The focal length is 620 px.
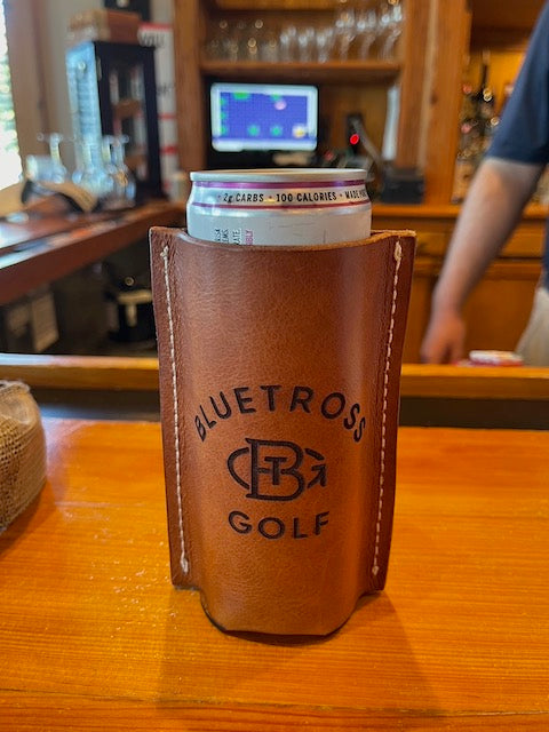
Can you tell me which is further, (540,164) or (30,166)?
(30,166)

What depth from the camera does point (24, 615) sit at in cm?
39

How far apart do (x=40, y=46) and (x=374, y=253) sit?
107 inches

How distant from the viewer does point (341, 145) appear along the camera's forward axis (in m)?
2.67

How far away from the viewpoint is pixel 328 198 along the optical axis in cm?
31

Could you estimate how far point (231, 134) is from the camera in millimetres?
2469

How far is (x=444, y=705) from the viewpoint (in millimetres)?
332

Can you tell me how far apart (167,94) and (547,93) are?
1.71 meters

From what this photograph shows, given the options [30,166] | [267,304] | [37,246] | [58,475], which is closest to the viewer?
[267,304]

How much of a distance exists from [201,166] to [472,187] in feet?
4.69

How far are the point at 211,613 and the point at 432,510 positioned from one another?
21 centimetres

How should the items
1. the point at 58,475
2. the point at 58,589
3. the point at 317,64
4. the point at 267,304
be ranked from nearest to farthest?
the point at 267,304 < the point at 58,589 < the point at 58,475 < the point at 317,64

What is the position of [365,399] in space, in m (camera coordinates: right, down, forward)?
(0.05, 0.02, 0.36)

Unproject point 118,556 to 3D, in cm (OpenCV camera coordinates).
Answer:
(-11, 14, 44)

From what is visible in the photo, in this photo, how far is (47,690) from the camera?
13.3 inches

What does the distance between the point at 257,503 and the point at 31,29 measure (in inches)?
108

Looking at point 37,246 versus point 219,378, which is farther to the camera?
point 37,246

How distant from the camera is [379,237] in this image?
0.34 meters

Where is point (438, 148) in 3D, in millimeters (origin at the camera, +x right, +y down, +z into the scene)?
(606, -805, 2281)

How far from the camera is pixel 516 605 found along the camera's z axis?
1.31 feet

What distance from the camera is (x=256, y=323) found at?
0.32 meters

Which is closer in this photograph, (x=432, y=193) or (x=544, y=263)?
(x=544, y=263)

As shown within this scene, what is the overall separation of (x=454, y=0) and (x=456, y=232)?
1.26m
